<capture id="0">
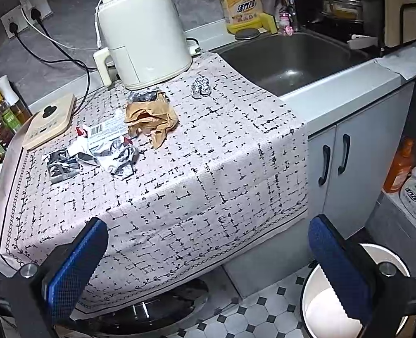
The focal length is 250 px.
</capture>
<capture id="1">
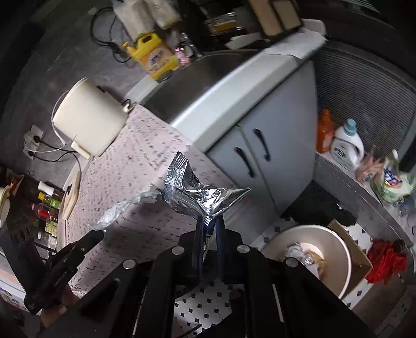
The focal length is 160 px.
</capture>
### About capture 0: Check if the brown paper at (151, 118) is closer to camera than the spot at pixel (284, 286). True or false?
true

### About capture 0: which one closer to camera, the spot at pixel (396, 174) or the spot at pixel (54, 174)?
the spot at pixel (54, 174)

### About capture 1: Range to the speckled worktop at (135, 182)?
0.284 metres

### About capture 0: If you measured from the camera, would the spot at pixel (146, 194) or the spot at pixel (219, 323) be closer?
the spot at pixel (146, 194)

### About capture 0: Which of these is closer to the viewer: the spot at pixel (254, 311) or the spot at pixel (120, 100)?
the spot at pixel (120, 100)

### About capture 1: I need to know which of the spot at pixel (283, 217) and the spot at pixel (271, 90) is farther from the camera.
the spot at pixel (283, 217)

